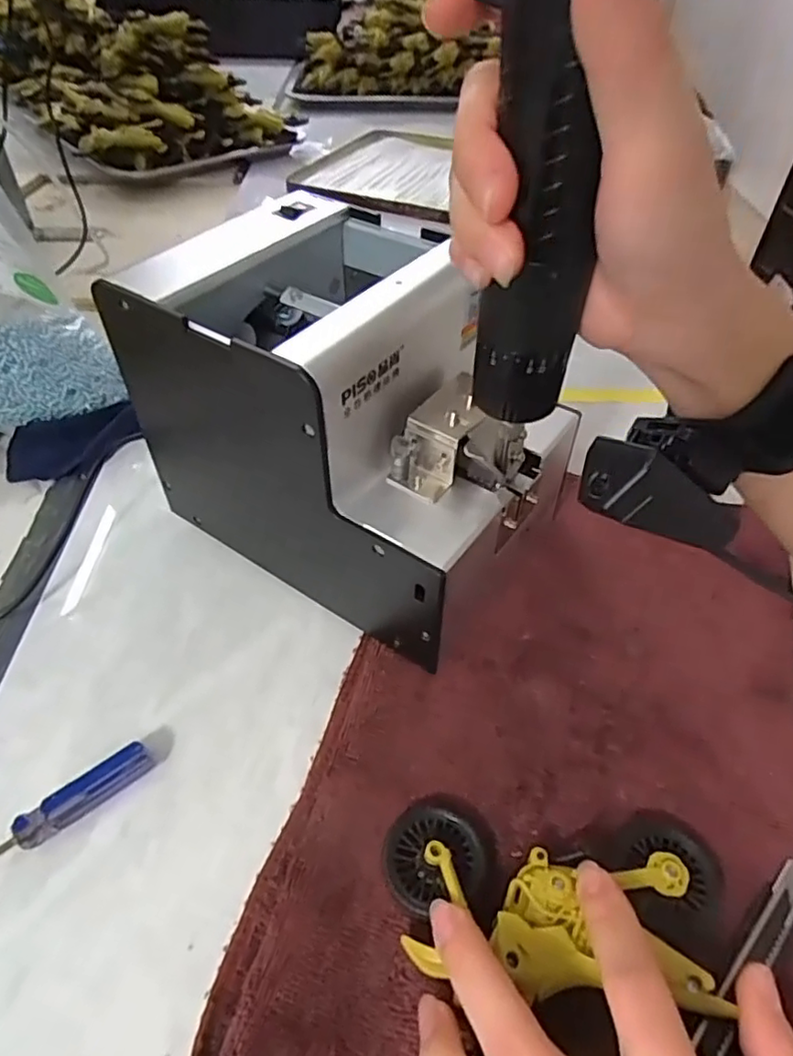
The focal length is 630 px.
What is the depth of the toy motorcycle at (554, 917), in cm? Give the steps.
Edges: (401, 937), (738, 1013)
Physical span: about 12.4 cm
Span in pixels = sqrt((738 - 401)^2 + (1013 - 937)^2) = 345 px
Depth = focal length * physical span / span in pixels = 630 * 12.4 / 345 = 22.6 cm
